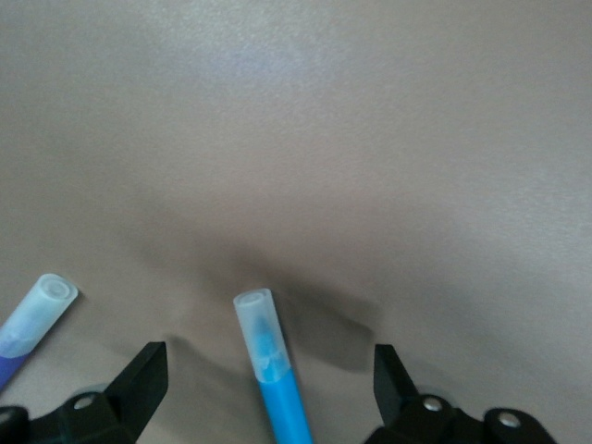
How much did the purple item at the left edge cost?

I can't tell what it cost from the photo.

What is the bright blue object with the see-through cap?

It looks like a marker pen.

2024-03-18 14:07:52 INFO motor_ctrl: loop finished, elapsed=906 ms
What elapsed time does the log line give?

The log line gives an elapsed time of 906 ms.

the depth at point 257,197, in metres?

0.14m

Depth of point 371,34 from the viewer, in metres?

0.13m

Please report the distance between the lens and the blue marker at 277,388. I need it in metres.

0.15m

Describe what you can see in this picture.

Two capped markers, one light blue and one purple, lie on a plain greyish-beige surface and run off the lower part of the picture. Two black gripper fingers with metal screws reach in from the bottom, on either side of the light blue marker. Soft shadows fall across the surface.

